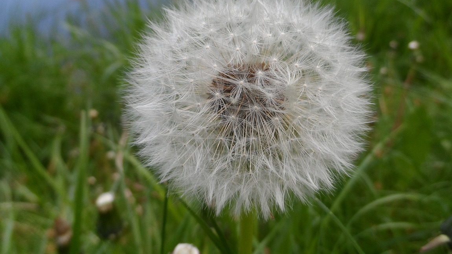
From where the picture was taken, the small flower bud at [107, 217] is about 19.8 cm away.
From the viewpoint of this photo, point [197, 107] is 15.6 cm away.
From the lens, point [331, 120] is about 15.8 cm away.
Point [279, 130] has a depth from the camera of 15.2 cm.
Relative to the camera, point [148, 118] sits at a depth of 16.5 cm.
The small flower bud at [107, 217] lies at a distance from point [148, 118] of about 6.1 cm.
